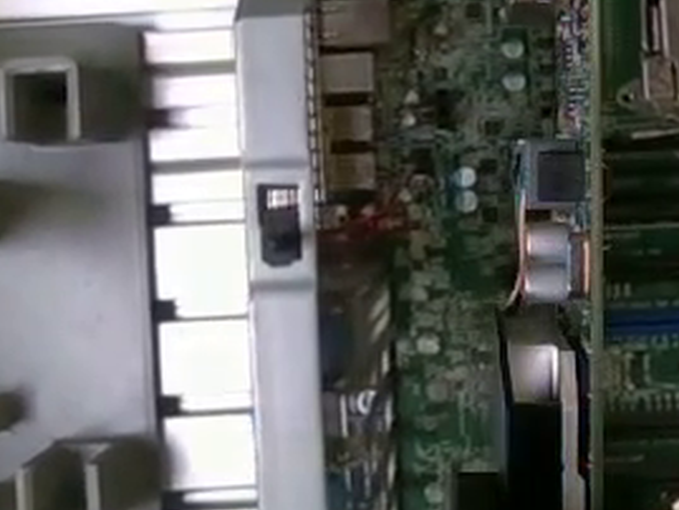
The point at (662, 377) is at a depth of 0.38 meters.
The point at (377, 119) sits 0.38 meters from the camera.
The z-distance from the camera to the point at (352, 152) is 0.37 meters.
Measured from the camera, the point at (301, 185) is 0.24 meters away.
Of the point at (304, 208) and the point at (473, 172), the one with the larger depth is the point at (473, 172).
